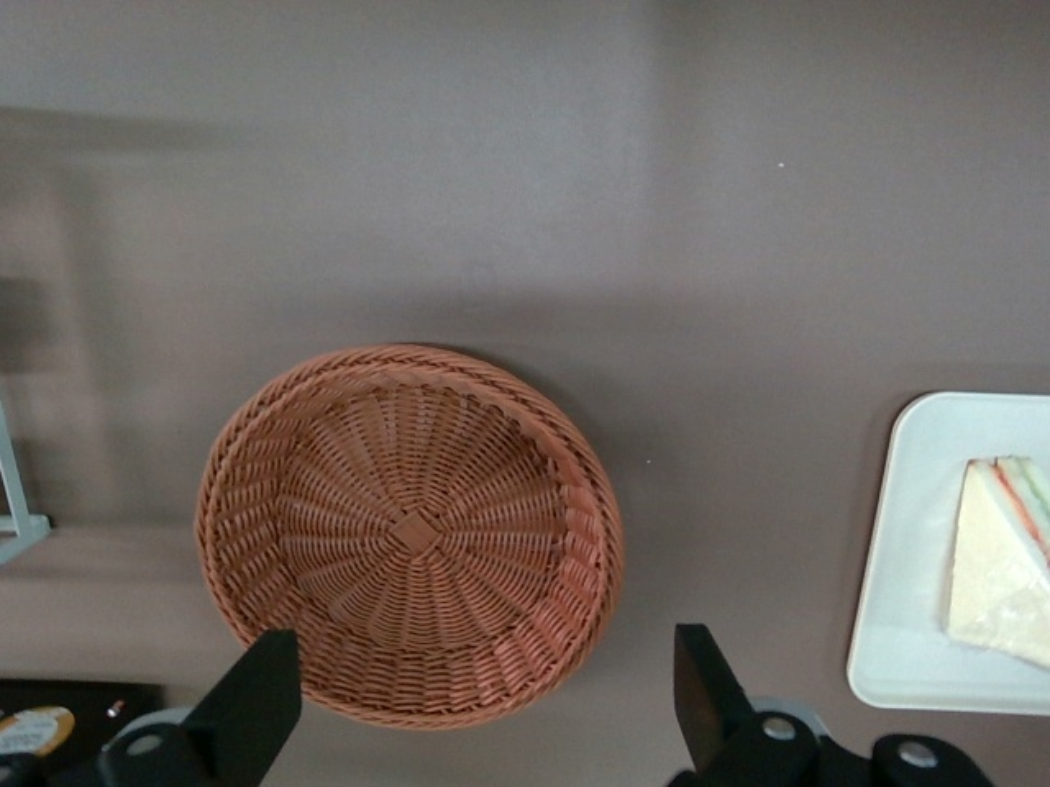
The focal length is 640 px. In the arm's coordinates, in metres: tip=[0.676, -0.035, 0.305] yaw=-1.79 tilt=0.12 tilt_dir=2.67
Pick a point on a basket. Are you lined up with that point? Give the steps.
Basket: pixel (402, 509)
Where the gripper would land: (522, 356)
Error right in the picture ≈ -0.092 m
Error up in the picture ≈ -0.116 m
Picture right, in the arm's axes = (cos(yaw), sin(yaw)) = (cos(-1.79), sin(-1.79)) = (-0.217, -0.976)
Picture up, in the arm's axes = (-sin(yaw), cos(yaw)) = (0.976, -0.217)
Move = error right * picture right + error up * picture up = -0.092 * (-0.217, -0.976) + (-0.116) * (0.976, -0.217) = (-0.093, 0.115) m
New position = tip + move = (0.676, -0.035) + (-0.093, 0.115) = (0.583, 0.080) m
Length of the move = sqrt((-0.093)^2 + 0.115^2) = 0.148 m
Lined up (within 0.02 m)? 0.148 >= 0.02, so no
